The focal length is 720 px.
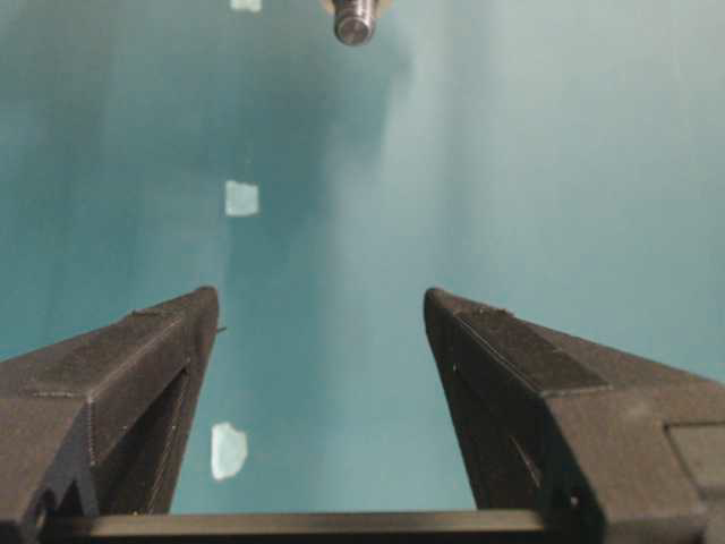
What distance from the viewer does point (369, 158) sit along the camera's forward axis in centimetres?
26.9

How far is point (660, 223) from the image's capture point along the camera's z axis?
0.894 feet

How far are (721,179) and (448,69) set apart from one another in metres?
0.115

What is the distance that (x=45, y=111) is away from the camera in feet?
0.858

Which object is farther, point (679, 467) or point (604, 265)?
point (604, 265)

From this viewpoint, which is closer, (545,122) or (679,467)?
(679,467)

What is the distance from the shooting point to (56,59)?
0.879ft

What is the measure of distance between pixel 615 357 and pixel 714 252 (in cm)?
20.6

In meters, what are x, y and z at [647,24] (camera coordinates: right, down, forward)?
(0.124, -0.101, 0.299)

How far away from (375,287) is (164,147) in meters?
0.092

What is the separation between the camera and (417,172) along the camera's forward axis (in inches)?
10.60

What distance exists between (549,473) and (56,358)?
64mm

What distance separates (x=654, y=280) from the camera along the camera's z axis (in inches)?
10.44

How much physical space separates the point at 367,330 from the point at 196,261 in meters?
0.064

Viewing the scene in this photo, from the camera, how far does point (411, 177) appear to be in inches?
10.57

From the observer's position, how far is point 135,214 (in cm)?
25.3

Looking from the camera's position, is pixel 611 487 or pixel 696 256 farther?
pixel 696 256

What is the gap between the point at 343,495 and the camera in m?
0.232

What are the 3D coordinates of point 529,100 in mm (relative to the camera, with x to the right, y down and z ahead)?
(71, -66, 283)

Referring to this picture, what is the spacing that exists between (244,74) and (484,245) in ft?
0.365

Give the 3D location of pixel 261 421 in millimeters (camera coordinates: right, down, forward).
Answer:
(-29, 50, 237)
